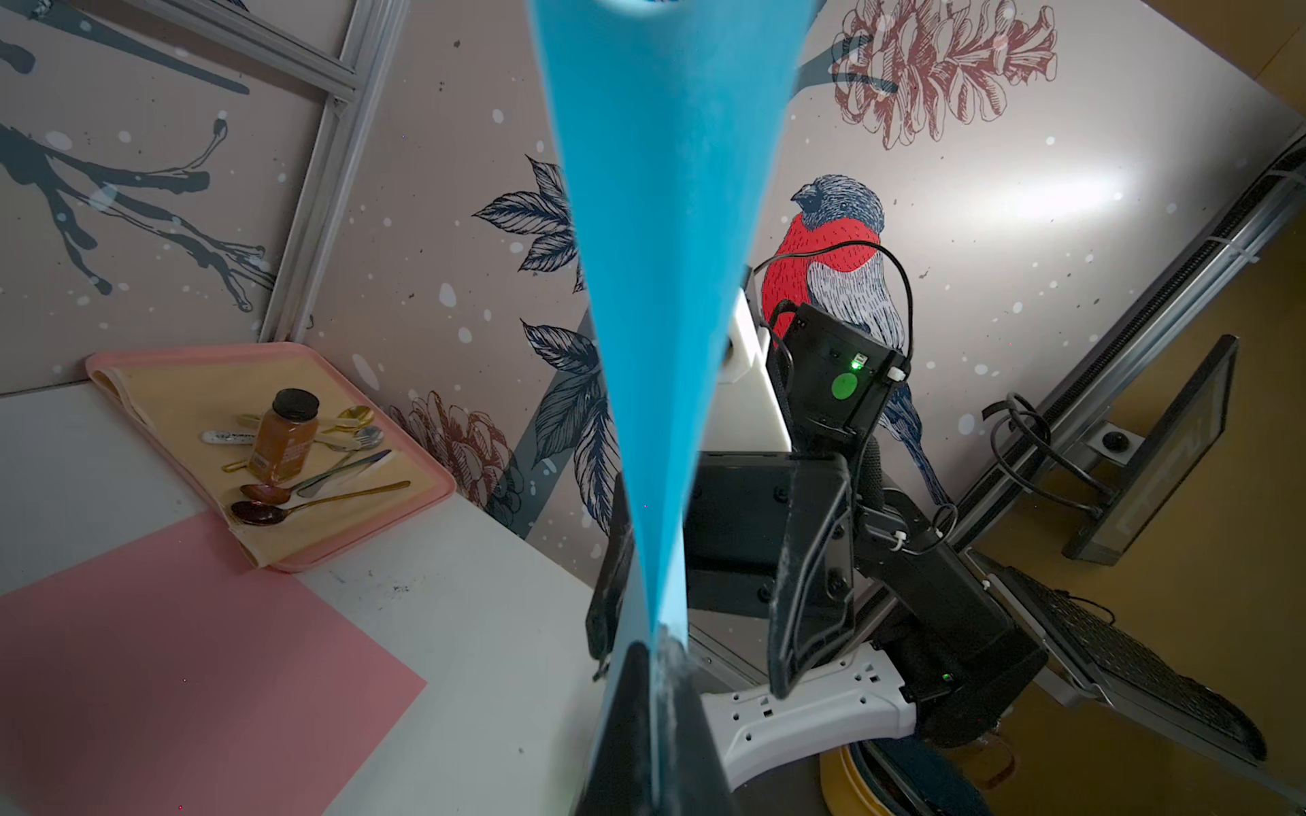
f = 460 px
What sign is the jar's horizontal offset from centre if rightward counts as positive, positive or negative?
Negative.

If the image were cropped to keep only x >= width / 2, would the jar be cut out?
Yes.

